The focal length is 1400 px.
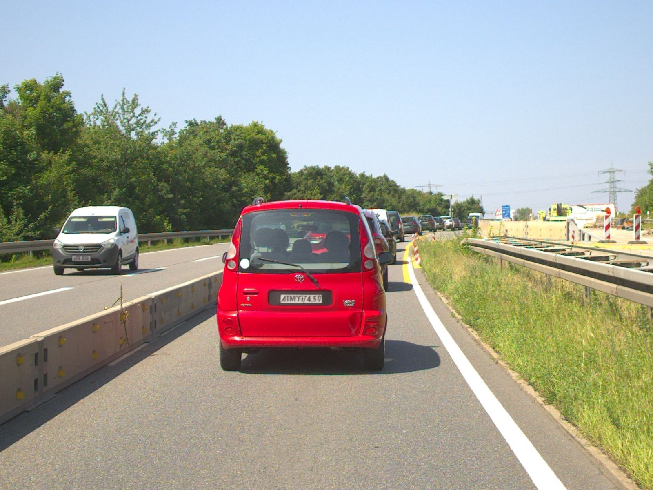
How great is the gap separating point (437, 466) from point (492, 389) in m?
3.85

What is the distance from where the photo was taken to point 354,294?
1306cm

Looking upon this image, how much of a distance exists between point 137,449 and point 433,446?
193cm

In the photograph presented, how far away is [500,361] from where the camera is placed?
14.5m

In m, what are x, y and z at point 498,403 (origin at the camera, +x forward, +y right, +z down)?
(11.32, 1.40, 1.27)

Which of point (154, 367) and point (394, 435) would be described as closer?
point (394, 435)

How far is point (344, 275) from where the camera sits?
13.0 metres

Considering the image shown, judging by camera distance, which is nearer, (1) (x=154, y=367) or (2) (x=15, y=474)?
(2) (x=15, y=474)

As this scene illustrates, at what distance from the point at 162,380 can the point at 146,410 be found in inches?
75.2

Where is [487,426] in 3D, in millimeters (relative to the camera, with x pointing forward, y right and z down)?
(10114, 1165, 1308)

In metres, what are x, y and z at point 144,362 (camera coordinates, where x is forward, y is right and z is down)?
(14.37, -1.87, 1.20)

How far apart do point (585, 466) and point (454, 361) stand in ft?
19.9

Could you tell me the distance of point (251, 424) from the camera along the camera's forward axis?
33.7 feet

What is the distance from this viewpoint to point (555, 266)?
18929 millimetres

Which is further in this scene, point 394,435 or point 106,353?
point 106,353

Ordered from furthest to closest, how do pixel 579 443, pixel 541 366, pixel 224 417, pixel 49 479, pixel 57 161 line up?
1. pixel 57 161
2. pixel 541 366
3. pixel 224 417
4. pixel 579 443
5. pixel 49 479

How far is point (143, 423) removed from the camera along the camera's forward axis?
33.3ft

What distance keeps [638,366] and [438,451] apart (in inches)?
106

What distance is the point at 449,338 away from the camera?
56.7ft

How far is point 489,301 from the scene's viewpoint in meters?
18.3

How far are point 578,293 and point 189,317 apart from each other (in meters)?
5.27

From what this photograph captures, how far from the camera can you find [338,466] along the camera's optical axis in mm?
8459

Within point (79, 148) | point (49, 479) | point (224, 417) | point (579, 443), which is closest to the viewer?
point (49, 479)
